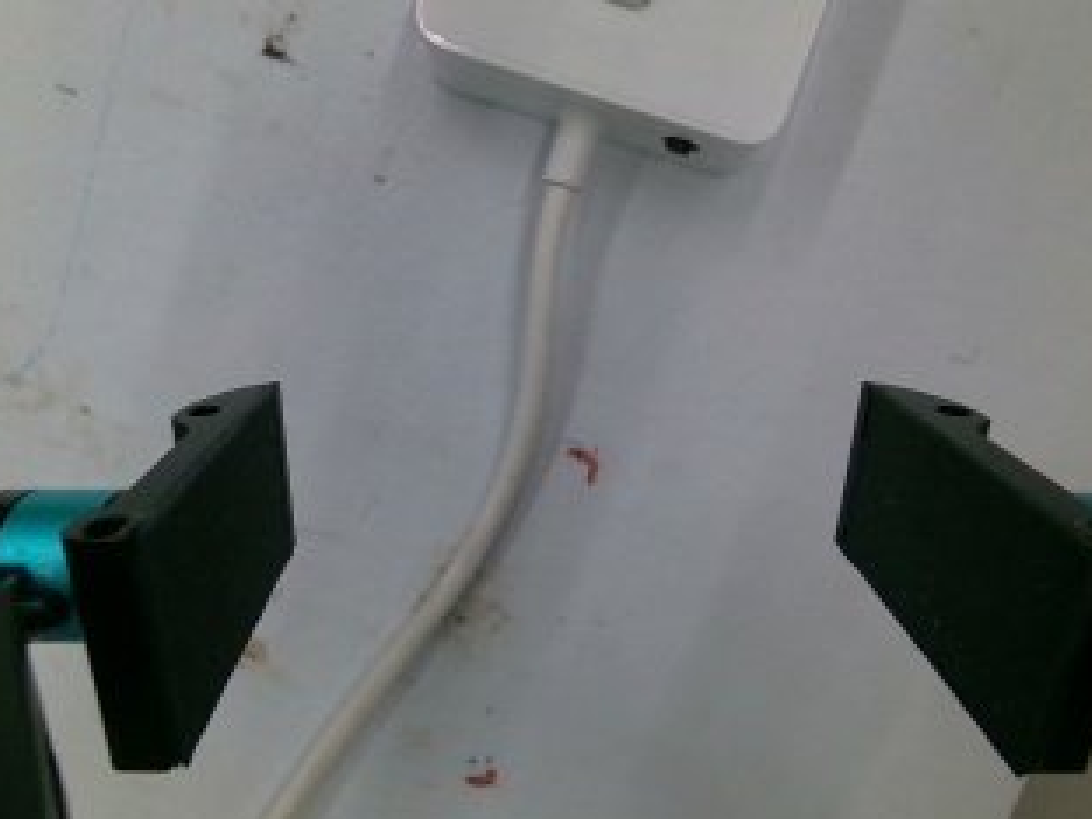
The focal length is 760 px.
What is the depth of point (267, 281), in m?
0.20
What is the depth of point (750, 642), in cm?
20.9
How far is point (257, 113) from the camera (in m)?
0.20
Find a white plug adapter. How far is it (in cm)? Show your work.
Location: (684, 68)
Endpoints: (446, 85), (796, 85)
Apparent size = 796 - 446 = 350 px
Real size ≈ 8.3 cm
Distance from the camera = focal length * real size / apparent size = 760 * 8.3 / 350 = 18.0 cm
